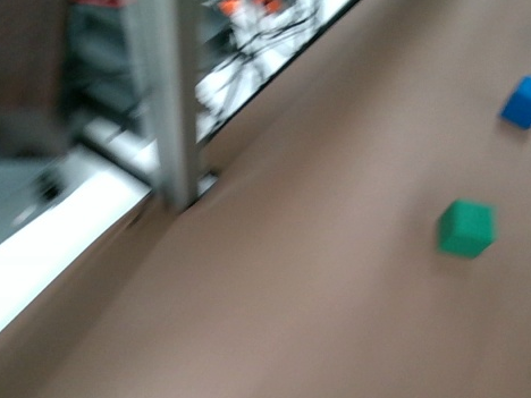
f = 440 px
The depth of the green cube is 52.2 cm.
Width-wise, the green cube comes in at 7.0 cm.
